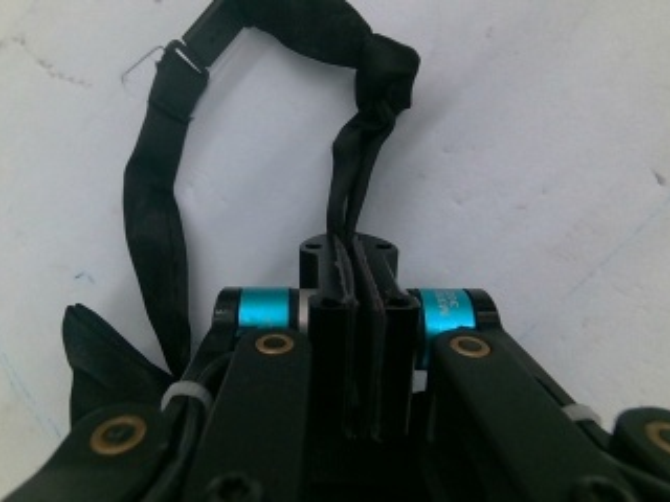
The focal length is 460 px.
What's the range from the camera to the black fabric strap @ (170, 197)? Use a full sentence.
The black fabric strap @ (170, 197) sits 4.8 inches from the camera.
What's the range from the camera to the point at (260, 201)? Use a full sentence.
The point at (260, 201) sits 4.8 inches from the camera.
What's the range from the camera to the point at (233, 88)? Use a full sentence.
The point at (233, 88) sits 5.0 inches from the camera.
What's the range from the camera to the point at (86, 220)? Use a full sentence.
The point at (86, 220) sits 5.1 inches from the camera.
